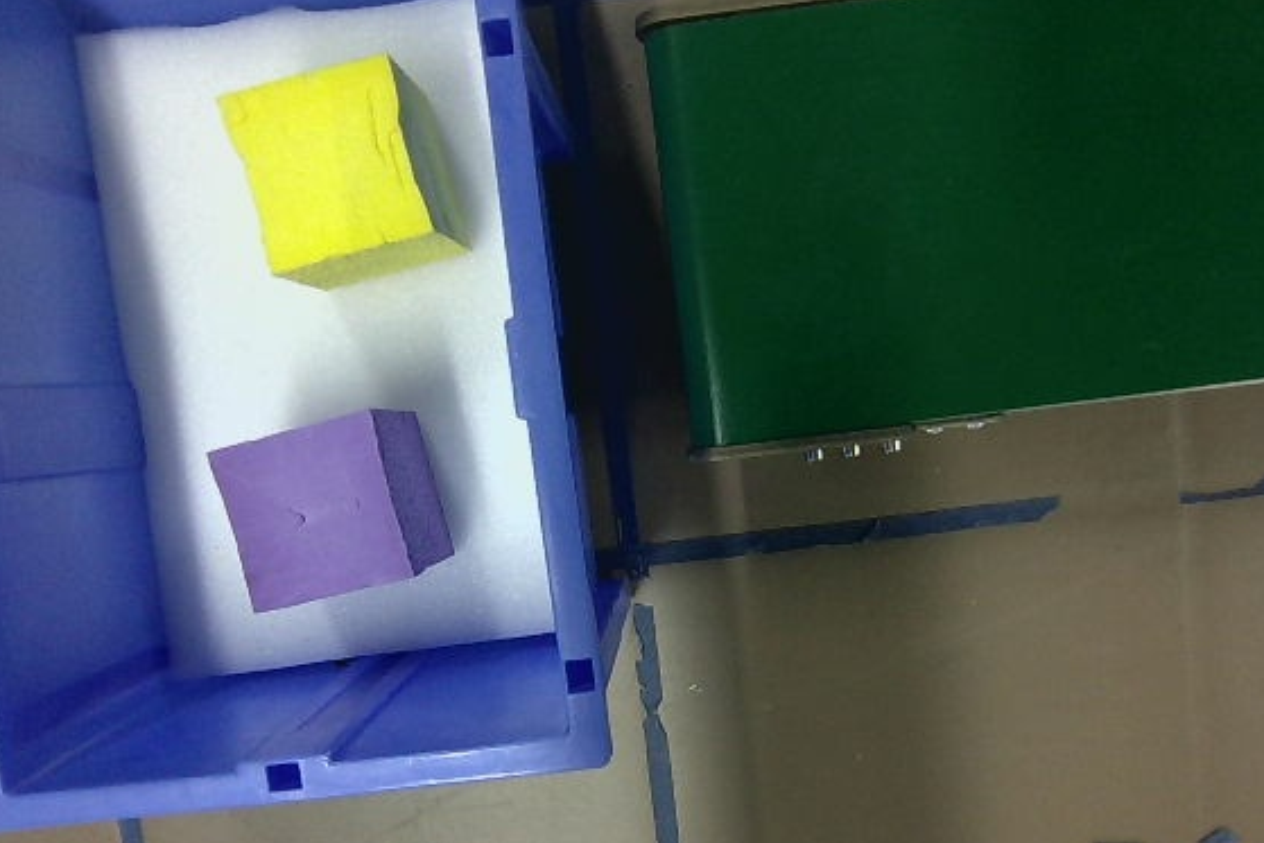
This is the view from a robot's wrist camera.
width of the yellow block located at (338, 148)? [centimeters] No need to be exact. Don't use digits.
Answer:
Seven centimetres.
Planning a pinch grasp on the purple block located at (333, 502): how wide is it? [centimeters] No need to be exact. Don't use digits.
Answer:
Seven centimetres.
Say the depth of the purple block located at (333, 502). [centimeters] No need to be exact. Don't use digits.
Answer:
Thirty-six centimetres.
